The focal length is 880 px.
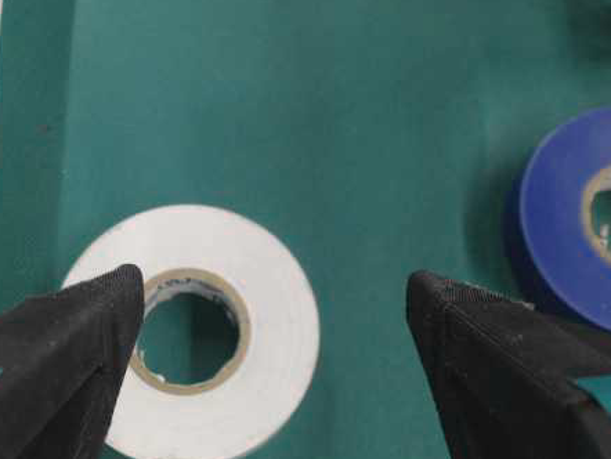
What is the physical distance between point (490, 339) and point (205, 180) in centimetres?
17.3

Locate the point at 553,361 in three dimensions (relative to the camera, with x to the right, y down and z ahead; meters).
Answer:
(0.030, 0.016, 0.108)

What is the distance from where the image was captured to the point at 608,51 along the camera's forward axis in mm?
314

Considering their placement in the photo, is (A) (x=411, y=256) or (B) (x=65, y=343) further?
(A) (x=411, y=256)

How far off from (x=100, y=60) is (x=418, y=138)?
0.359 ft

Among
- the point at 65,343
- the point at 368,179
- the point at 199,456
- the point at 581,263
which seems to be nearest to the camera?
the point at 65,343

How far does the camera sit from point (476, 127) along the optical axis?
29.9cm

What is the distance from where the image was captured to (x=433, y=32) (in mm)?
310

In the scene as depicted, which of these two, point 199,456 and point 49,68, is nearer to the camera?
point 199,456

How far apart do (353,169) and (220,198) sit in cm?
4.4

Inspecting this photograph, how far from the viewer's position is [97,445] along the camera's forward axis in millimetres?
139

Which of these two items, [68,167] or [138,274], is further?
[68,167]

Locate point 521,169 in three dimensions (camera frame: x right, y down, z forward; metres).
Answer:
(0.067, -0.018, 0.276)

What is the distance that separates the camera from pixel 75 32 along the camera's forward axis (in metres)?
0.30

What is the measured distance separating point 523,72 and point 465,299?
18.7 centimetres

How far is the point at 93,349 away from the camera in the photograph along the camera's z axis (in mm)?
135

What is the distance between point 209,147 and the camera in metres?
0.29

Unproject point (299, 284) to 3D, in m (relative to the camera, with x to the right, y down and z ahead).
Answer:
(-0.002, 0.016, 0.252)

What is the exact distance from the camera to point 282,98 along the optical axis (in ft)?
0.97

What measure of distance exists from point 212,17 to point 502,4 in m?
0.10

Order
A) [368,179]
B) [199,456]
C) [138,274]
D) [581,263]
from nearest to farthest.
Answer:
[138,274], [199,456], [581,263], [368,179]

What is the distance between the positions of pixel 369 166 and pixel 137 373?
0.10 m

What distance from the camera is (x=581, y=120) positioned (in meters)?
0.28
